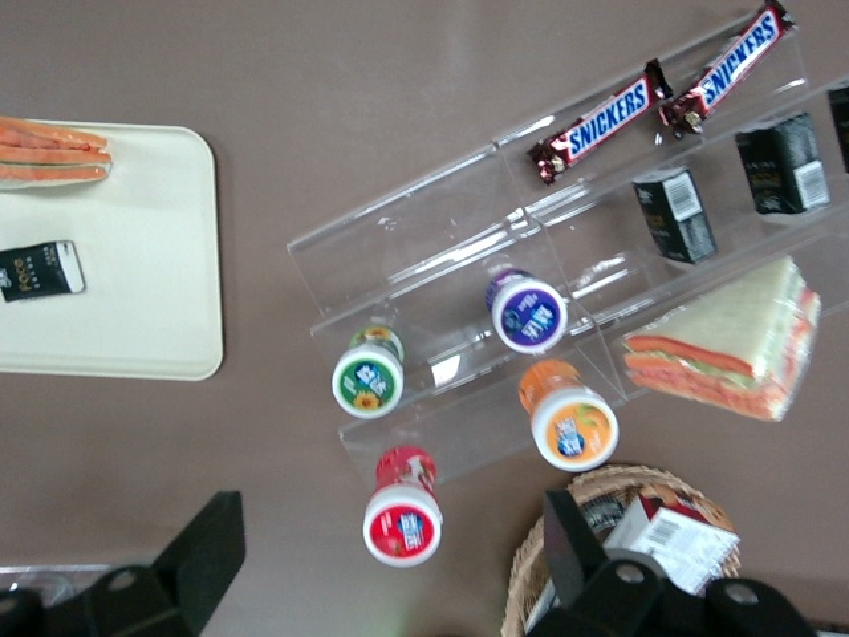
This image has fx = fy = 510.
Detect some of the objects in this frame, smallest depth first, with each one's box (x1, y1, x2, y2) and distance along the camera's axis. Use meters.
- wrapped sandwich: [623, 256, 821, 421]; 0.319 m
- white plastic bottle: [363, 446, 443, 568]; 0.354 m
- white plastic bottle: [486, 261, 568, 354]; 0.383 m
- small black box: [735, 113, 830, 214]; 0.389 m
- small black box: [633, 167, 716, 264]; 0.393 m
- white plastic bottle: [332, 325, 405, 419]; 0.395 m
- wrapped sandwich: [0, 117, 111, 190]; 0.448 m
- Snickers candy bar: [659, 0, 796, 138]; 0.471 m
- Snickers candy bar: [528, 60, 673, 184]; 0.479 m
- white box: [604, 498, 739, 595]; 0.484 m
- small black box: [0, 240, 85, 303]; 0.515 m
- white tray: [0, 122, 223, 381]; 0.536 m
- clear plastic tray: [289, 35, 849, 483]; 0.542 m
- wicker basket: [501, 464, 740, 637]; 0.577 m

